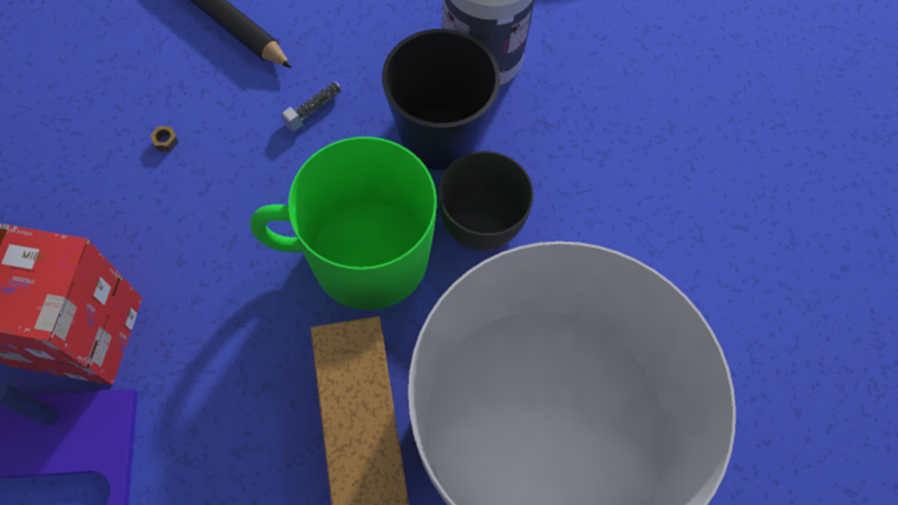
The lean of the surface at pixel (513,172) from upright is 3 deg.
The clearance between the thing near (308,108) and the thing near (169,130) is 7.6 centimeters.
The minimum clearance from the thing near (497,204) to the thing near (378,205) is 0.8 centimeters.
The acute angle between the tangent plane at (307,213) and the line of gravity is 3 deg.
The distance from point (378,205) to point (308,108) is 9.1 centimeters.
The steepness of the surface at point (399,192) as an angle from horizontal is 86 deg.
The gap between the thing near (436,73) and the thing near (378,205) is 2.3 centimeters.
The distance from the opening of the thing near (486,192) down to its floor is 4.3 centimeters.
